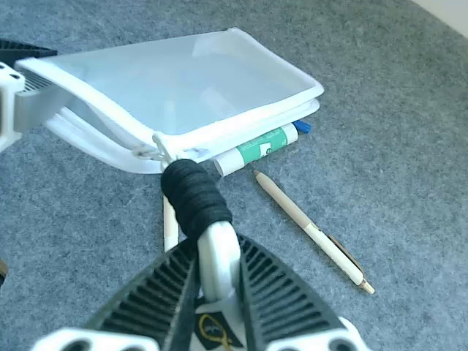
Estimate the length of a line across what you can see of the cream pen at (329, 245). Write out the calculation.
Physical size ≈ 14.8 cm
Opposite edges: (257, 170), (374, 292)
Size in pixels = √((374 - 257)² + (292 - 170)²) = 169 px
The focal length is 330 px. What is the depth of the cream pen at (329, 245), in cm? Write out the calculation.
Depth = focal length × physical size / size in pixels = 330 × 14.8 / 169 = 28.9 cm
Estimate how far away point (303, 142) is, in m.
0.334
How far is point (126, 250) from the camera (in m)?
0.273
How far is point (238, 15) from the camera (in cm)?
38.0
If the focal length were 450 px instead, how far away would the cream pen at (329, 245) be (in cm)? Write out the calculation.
Depth = focal length × physical size / size in pixels = 450 × 14.8 / 169 = 39.4 cm
